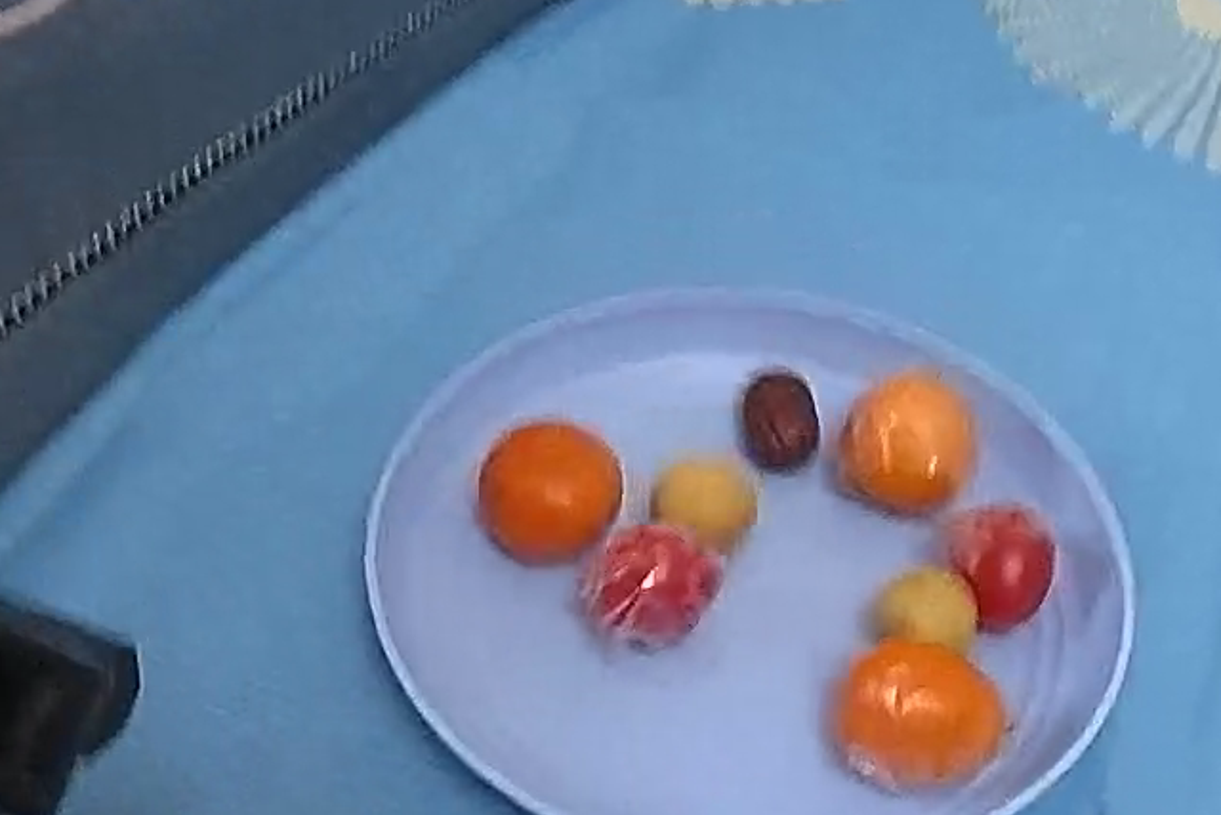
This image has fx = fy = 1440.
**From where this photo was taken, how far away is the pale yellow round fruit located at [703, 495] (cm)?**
About 38.3 centimeters

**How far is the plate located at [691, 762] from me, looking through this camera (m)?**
About 0.346 meters

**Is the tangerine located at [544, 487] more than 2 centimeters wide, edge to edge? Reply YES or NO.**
YES

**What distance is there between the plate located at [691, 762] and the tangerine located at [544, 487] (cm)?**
About 8.3 centimeters

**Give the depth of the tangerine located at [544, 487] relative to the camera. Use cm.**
About 37.6 centimeters

